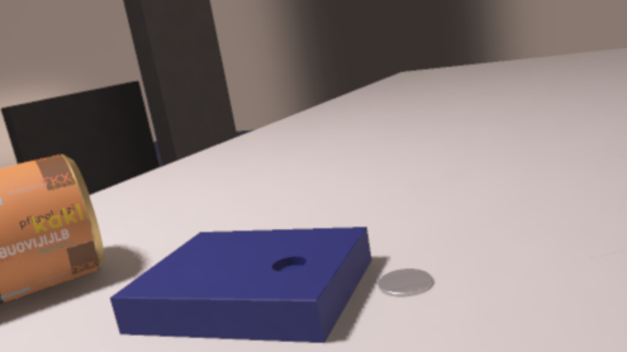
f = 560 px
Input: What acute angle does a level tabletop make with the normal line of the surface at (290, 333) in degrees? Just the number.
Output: 0
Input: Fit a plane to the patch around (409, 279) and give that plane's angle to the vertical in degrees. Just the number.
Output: 90
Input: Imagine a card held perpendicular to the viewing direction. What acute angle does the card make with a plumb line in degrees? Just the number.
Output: 14
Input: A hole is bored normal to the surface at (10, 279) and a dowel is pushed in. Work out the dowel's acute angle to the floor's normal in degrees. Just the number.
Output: 62
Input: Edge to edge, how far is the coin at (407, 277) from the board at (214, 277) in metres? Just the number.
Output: 0.011
